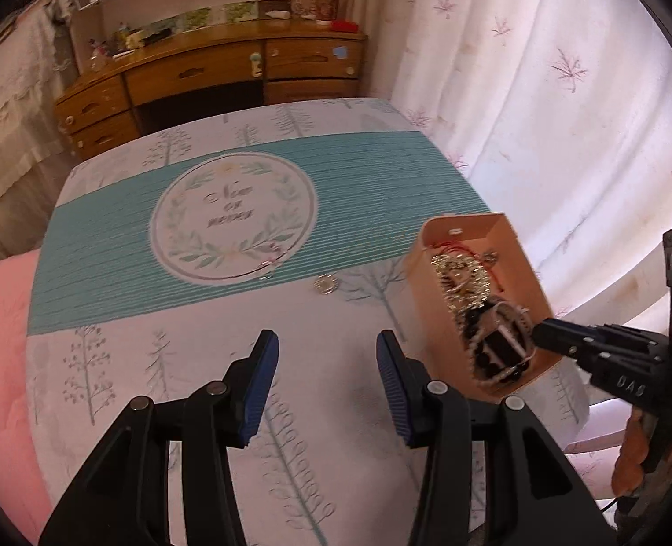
* **which nearer the spot at pixel [367, 60] vs the spot at pixel [252, 448]:** spot at pixel [252, 448]
* **dist the spot at pixel [236, 276] to the spot at pixel [252, 448] (centimetres):** 15.8
* **the spot at pixel [288, 46] camera range (centimetres):** 63.7
* **nearer to lens (the spot at pixel [259, 98] / the spot at pixel [236, 276]):** spot at pixel [236, 276]
* **the spot at pixel [288, 46]–the spot at pixel [367, 60] distance (centimetres):** 27.7
